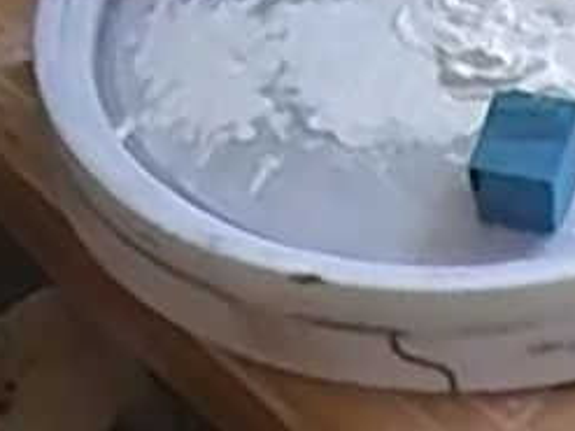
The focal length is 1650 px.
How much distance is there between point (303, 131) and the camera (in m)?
0.516

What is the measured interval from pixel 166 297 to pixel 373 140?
0.078 metres

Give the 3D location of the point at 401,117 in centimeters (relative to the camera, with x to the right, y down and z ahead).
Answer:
(3.5, -3.0, 50.9)

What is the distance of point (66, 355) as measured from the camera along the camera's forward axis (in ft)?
3.679

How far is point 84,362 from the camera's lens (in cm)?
112.2

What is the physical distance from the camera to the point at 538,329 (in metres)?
0.448

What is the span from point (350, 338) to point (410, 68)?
0.105m

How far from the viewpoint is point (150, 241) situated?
48.5cm

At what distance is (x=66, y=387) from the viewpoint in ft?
3.683

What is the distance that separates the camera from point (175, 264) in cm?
48.5

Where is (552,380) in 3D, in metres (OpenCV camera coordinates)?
(0.073, 0.046, 0.456)

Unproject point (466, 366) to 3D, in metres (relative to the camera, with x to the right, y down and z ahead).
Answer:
(0.049, 0.042, 0.457)

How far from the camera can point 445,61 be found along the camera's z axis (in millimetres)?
525

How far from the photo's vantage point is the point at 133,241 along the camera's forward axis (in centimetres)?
48.8
